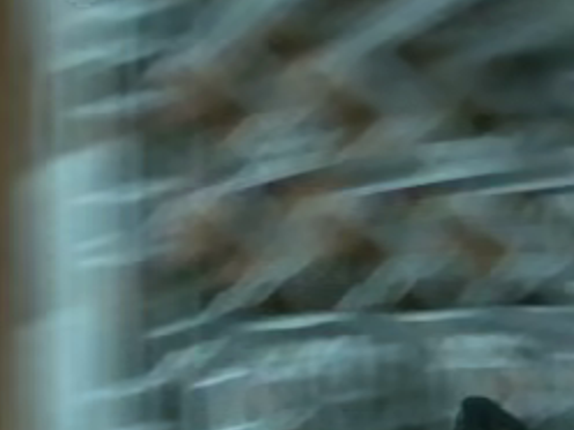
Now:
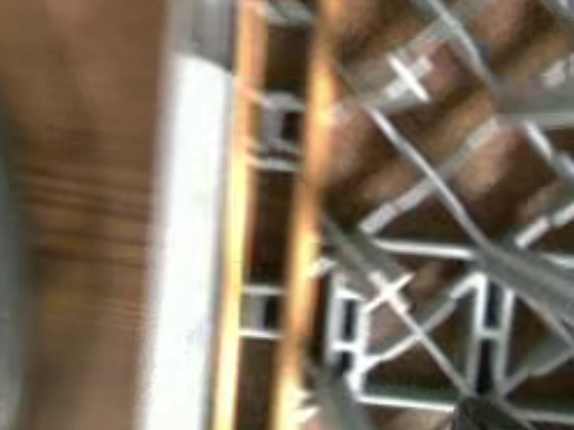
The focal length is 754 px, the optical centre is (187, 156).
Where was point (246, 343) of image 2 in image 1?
out of view
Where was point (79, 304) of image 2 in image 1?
out of view
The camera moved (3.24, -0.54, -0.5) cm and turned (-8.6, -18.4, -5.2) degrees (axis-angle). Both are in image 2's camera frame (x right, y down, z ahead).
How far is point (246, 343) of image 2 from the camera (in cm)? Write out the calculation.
Same point in image 1: out of view, so can't triangulate
Depth ~ 27.7 cm
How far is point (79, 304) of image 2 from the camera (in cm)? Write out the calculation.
Same point in image 1: out of view, so can't triangulate
Depth ~ 29.0 cm
